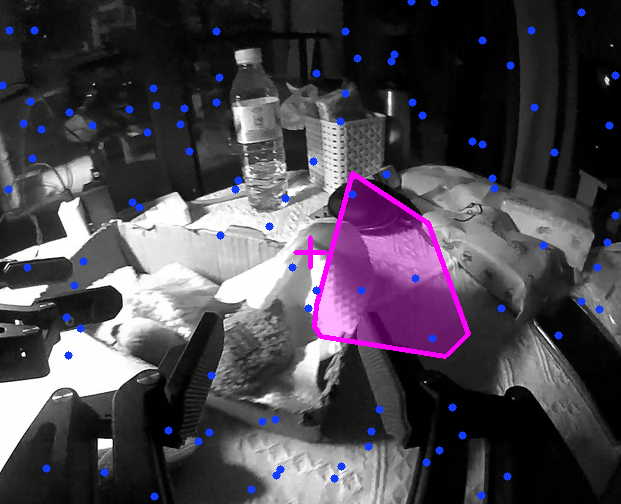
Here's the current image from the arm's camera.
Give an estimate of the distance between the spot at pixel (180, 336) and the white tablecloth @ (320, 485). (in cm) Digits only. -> 13.4
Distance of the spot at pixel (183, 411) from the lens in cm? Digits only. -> 7.1
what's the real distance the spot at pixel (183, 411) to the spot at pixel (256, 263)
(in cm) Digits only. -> 18.7
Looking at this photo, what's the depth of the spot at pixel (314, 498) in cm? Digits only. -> 14.4
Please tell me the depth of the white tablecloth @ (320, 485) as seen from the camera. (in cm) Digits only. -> 15.1
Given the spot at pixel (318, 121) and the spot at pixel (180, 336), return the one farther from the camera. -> spot at pixel (318, 121)
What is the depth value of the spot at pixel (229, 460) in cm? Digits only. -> 16.4
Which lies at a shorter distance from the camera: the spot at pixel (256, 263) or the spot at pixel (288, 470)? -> spot at pixel (288, 470)
